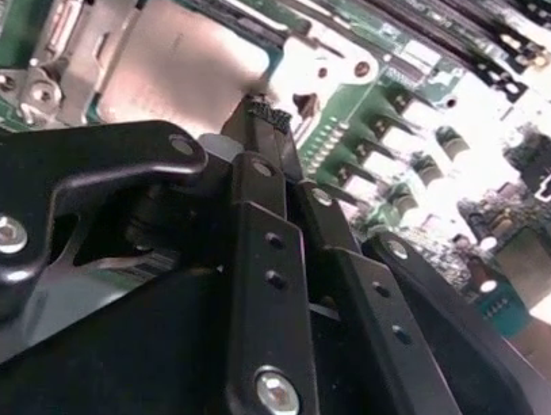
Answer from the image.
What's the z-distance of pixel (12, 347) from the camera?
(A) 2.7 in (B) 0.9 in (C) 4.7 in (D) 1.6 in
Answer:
(A)
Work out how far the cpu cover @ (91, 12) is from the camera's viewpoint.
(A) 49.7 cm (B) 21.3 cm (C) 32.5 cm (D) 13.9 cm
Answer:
(D)
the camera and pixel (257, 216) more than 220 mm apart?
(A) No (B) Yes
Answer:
(A)
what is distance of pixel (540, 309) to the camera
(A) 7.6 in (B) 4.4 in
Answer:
(A)
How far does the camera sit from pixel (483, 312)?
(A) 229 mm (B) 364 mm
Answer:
(A)
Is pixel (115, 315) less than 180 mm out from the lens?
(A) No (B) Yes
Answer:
(B)
